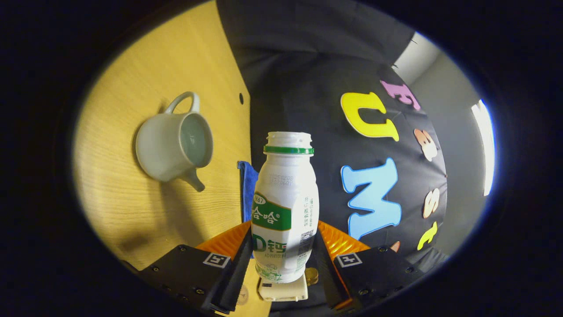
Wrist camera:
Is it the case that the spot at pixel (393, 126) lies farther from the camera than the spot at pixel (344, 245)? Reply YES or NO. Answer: YES
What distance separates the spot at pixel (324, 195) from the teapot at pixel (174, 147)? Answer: That's roughly 47.7 cm.
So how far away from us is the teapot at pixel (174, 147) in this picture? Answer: That's 7.7 cm.
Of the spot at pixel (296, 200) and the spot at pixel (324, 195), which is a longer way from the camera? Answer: The spot at pixel (324, 195) is further.
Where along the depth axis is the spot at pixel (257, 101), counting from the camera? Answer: The depth is 59.5 cm.
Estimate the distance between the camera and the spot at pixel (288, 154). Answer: Looks like 9.4 cm.
